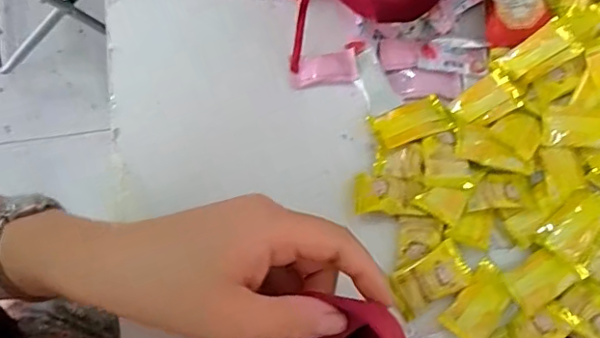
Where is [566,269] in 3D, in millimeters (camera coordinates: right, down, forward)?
(182, 69, 367)

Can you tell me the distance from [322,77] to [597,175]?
8.53 inches

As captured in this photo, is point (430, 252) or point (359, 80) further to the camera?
point (359, 80)

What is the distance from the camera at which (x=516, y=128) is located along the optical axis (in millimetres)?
390

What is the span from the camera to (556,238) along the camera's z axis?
37.5 centimetres

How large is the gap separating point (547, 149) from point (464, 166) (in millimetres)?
65

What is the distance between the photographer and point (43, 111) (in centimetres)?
126.7

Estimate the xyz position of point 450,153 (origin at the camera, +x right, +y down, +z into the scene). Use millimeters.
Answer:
(108, -11, 387)

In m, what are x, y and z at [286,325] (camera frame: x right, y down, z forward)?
(-0.006, 0.068, 0.235)

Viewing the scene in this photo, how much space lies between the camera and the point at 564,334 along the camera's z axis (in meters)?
0.354

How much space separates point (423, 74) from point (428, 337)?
195 mm

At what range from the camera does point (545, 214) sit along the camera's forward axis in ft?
1.262

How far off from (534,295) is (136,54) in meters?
0.346

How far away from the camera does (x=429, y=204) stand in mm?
380

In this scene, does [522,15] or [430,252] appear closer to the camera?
[430,252]

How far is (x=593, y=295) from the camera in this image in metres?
0.362

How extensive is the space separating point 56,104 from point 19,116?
0.291 ft

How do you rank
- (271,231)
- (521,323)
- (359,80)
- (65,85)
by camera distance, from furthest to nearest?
(65,85) > (359,80) > (521,323) > (271,231)

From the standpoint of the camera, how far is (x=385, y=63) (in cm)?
42.4

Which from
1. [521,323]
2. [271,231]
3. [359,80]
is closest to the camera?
[271,231]

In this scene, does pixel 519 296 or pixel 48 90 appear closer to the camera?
pixel 519 296

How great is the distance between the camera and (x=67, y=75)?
126.1cm

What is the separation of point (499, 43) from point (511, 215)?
0.451 feet
